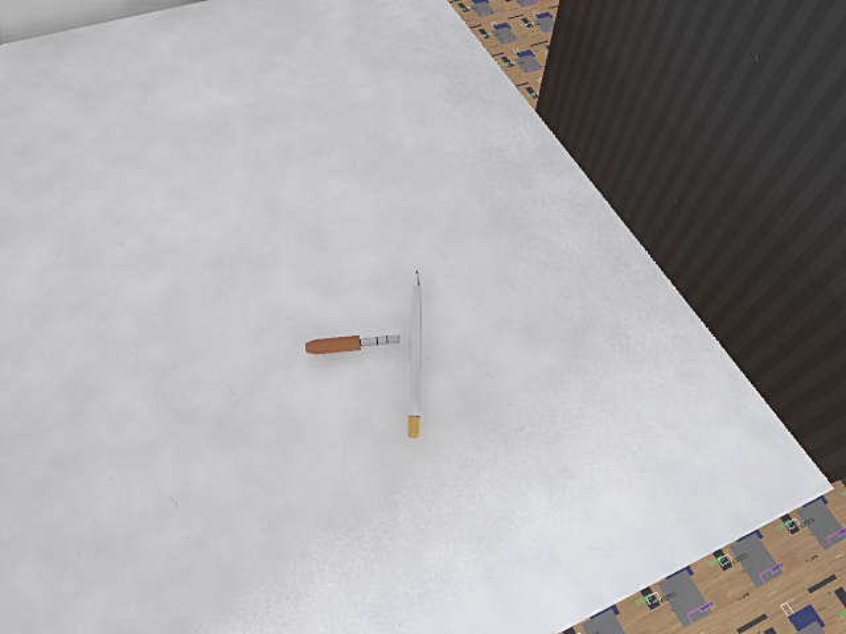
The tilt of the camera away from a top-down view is 31°.
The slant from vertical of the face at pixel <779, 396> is 0°.
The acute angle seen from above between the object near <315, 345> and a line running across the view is 7°.
